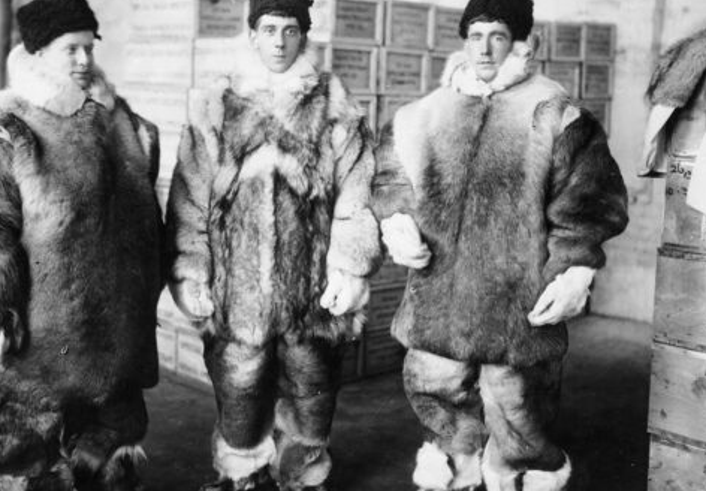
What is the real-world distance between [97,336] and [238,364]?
1.78ft

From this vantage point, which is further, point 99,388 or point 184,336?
point 184,336

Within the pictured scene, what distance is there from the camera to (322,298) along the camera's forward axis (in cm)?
306

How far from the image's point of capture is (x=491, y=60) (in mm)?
2923

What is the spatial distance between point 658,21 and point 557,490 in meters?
3.78

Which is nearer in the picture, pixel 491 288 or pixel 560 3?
pixel 491 288

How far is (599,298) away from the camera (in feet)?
21.1

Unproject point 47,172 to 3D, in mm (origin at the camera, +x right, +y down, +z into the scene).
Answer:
(-889, -211, 2611)

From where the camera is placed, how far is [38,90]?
2652 mm

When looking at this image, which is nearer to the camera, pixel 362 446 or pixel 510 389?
pixel 510 389

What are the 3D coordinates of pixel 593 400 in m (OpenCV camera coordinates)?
(1.21, 0.78, 4.67)

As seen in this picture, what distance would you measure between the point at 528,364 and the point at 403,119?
91 centimetres

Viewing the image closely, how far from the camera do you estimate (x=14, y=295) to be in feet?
8.41

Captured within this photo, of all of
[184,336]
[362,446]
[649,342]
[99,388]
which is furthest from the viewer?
[649,342]

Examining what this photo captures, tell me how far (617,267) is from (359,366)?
2.33m

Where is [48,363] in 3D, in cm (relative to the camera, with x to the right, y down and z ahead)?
(-90, 35, 267)

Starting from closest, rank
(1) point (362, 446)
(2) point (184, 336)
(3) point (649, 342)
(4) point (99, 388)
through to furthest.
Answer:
(4) point (99, 388) < (1) point (362, 446) < (2) point (184, 336) < (3) point (649, 342)

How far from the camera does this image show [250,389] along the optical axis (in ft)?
10.3

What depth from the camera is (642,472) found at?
3.74 meters

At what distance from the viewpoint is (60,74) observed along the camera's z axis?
2.68 metres

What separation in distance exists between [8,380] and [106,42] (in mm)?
6976

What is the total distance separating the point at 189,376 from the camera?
472 centimetres

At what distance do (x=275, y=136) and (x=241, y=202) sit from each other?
0.25 meters
